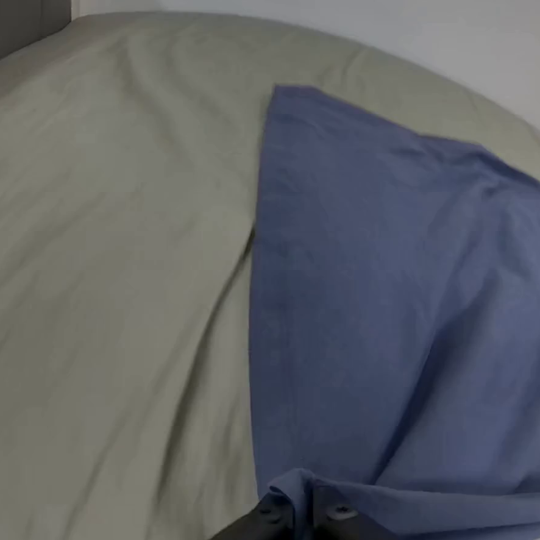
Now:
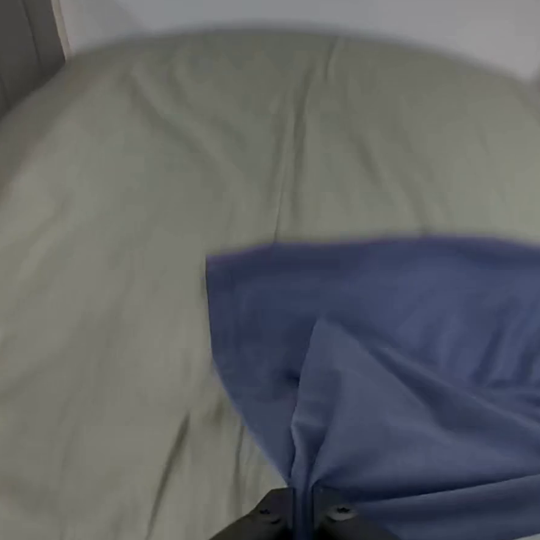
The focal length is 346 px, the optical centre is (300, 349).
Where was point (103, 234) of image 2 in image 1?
[24, 213]
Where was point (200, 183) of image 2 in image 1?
[162, 165]
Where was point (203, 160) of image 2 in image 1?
[174, 139]
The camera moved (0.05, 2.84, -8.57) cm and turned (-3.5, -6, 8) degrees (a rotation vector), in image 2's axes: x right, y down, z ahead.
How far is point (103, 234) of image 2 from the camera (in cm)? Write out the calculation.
Same point in image 1: (24, 213)
Lens distortion: too large to triangulate
Depth by eye ≈ 27.2 cm
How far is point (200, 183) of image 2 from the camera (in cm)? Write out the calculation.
Same point in image 1: (162, 165)
Lens distortion: too large to triangulate
Depth by eye ≈ 30.8 cm
